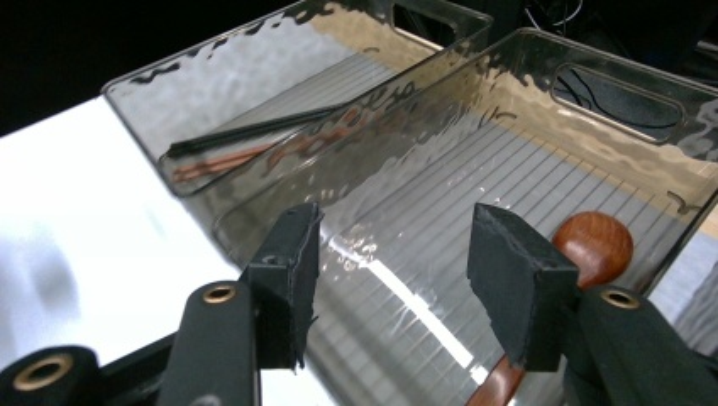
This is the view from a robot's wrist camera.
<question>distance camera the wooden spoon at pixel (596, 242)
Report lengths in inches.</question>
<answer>About 8.5 inches from the camera.</answer>
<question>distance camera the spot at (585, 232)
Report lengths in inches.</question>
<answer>About 8.7 inches from the camera.</answer>
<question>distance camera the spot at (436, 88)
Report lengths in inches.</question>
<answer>About 9.5 inches from the camera.</answer>
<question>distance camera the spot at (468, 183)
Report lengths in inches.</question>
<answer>About 10.8 inches from the camera.</answer>
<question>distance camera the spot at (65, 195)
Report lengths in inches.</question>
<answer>About 12.3 inches from the camera.</answer>
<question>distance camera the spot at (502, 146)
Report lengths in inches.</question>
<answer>About 11.6 inches from the camera.</answer>
